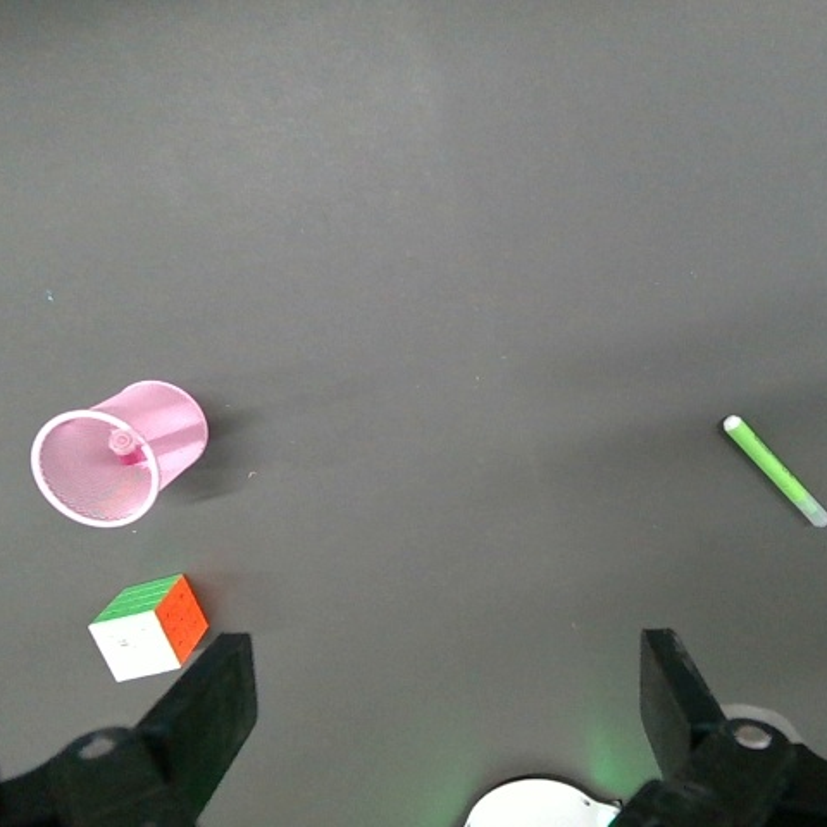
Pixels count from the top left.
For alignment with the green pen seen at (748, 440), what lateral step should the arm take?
Around 0.221 metres right.
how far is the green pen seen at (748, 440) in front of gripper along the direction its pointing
Around 0.386 metres to go.
